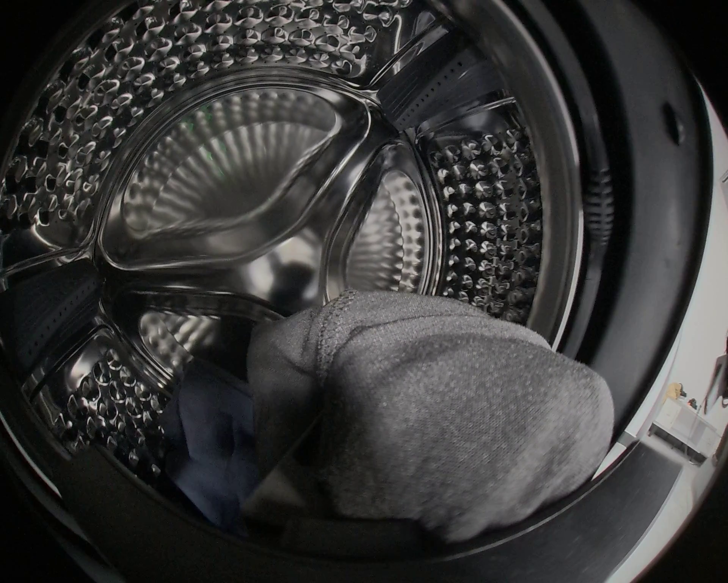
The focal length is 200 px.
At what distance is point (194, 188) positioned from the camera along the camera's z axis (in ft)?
0.52

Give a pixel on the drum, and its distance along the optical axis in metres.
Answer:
[228, 168], 0.169 metres

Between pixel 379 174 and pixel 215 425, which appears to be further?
pixel 379 174

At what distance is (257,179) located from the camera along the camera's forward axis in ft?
0.59

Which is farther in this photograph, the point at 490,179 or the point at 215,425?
the point at 490,179

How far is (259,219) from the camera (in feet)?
0.61

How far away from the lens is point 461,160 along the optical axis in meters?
0.22

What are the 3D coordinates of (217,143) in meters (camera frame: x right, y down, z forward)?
(-0.165, -0.165, 0.156)

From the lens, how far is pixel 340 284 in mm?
248

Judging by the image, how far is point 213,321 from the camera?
0.688 ft

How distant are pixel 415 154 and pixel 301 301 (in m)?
0.28

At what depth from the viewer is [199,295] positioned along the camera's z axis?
187 millimetres

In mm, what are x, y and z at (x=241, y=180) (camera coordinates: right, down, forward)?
(-133, -119, 175)

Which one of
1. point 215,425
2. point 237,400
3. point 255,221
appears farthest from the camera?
point 255,221

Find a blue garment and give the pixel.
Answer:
[211, 448]

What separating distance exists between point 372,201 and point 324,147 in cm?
9.2

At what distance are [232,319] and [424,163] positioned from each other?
35.5 cm

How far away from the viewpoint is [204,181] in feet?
0.53

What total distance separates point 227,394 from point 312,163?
0.26 meters
